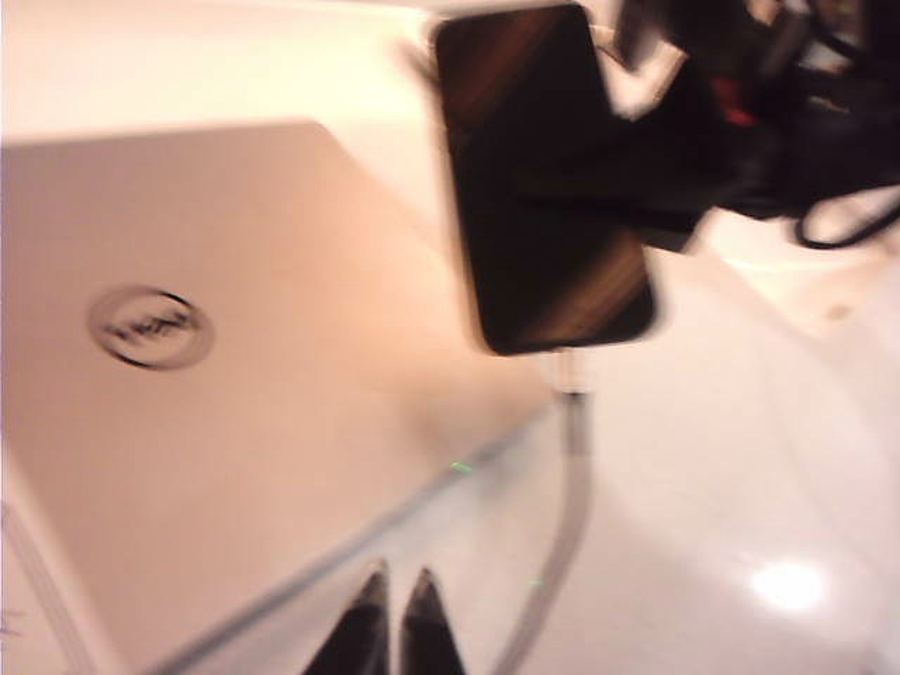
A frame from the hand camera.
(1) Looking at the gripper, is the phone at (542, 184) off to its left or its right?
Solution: Right.
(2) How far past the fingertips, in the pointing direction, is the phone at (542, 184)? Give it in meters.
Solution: 0.192 m.
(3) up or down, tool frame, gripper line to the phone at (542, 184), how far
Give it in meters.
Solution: Up by 0.009 m.
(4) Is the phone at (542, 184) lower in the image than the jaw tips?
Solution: No.
